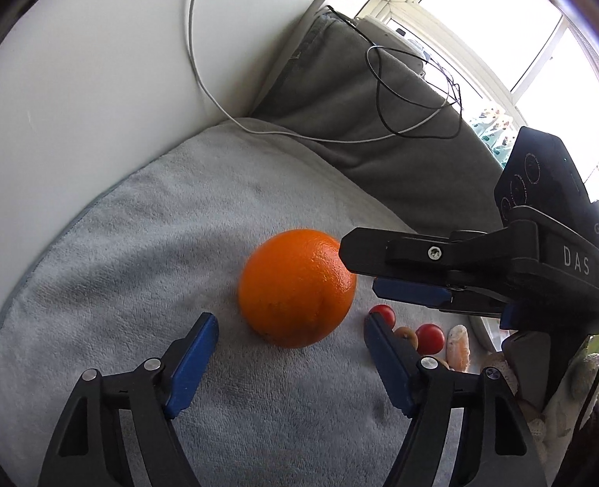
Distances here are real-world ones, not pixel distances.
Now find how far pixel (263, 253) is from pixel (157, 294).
0.063 metres
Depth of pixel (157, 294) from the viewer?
0.110 metres
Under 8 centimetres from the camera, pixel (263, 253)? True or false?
false
